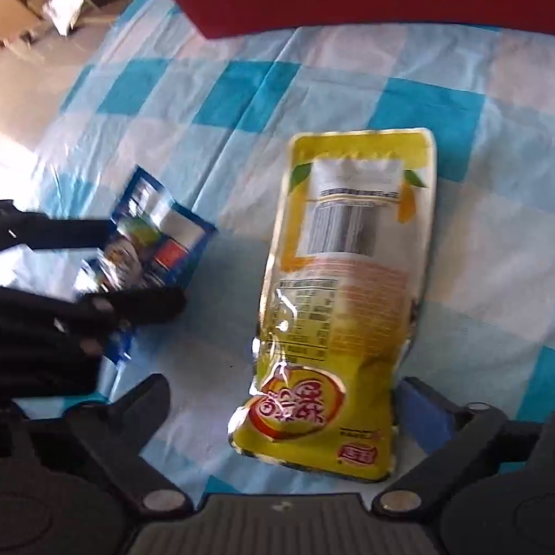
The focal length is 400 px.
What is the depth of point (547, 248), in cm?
14.4
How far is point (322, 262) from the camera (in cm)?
16.7
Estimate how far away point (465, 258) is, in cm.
15.8
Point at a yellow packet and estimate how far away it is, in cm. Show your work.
Pixel: (348, 255)
Endpoints: (264, 282), (417, 308)
Span in the image = sqrt((417 - 264)^2 + (308 - 282)^2) = 155 px
Physical span ≈ 6.6 cm
Distance = focal length * physical span / span in the image = 400 * 6.6 / 155 = 17.0 cm
